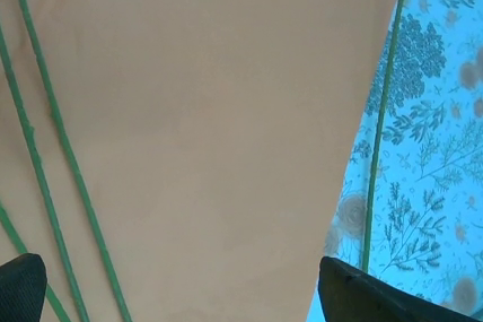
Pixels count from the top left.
[INFO] the stem at <375, 171> L-R distance from jaws: 18 centimetres right
[INFO] the stem at <375, 171> depth along approach from the jaw tips: 22 centimetres
